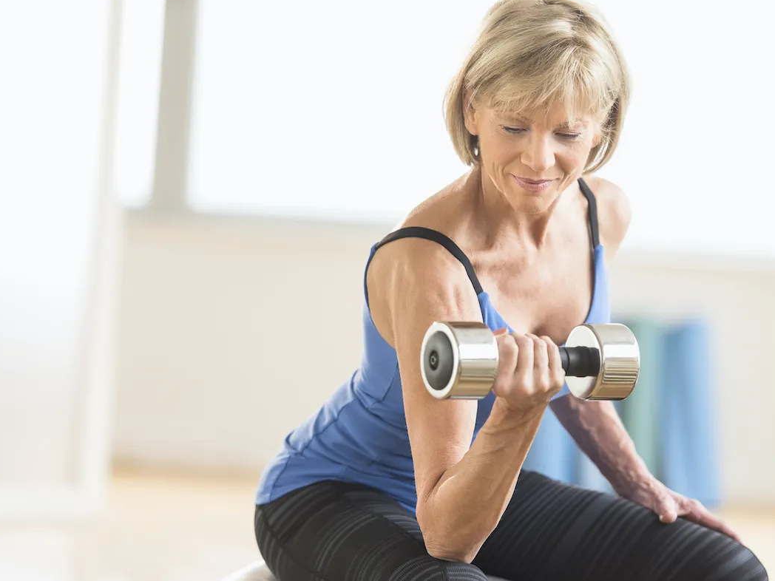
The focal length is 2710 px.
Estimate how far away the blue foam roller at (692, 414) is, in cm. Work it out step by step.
Edges: (680, 323), (692, 498)
True size ≈ 35.8 cm
Size in pixels = √((692 - 680)² + (498 - 323)²) = 175 px
Depth = focal length × true size / size in pixels = 2710 × 35.8 / 175 = 554.4 cm
